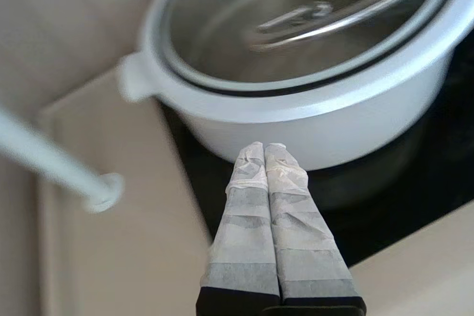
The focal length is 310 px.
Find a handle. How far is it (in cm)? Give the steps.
Location: (136, 86)
Opposite edges: (125, 56), (141, 99)
Apparent size = √((141 - 125)² + (99 - 56)²) = 46 px
Physical size ≈ 5.4 cm
Depth = focal length × physical size / apparent size = 310 × 5.4 / 46 = 36.4 cm
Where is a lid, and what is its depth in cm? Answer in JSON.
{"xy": [215, 26], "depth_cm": 42.9}
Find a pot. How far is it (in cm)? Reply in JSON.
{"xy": [335, 109], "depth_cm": 22.9}
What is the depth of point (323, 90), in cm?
23.4
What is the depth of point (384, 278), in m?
0.272
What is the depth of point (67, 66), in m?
0.478
